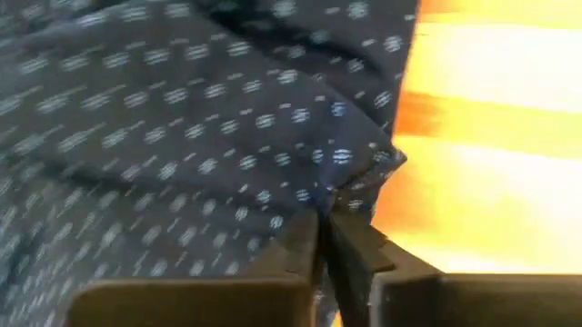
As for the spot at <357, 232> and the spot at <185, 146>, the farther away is the spot at <185, 146>.
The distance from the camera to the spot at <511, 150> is 11 cm.
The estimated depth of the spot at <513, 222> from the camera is 11 cm.
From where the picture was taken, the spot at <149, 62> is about 13 cm away.
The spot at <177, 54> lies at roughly 12 cm from the camera.
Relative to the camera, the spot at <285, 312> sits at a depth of 4 cm.
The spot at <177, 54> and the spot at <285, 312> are 12 cm apart.
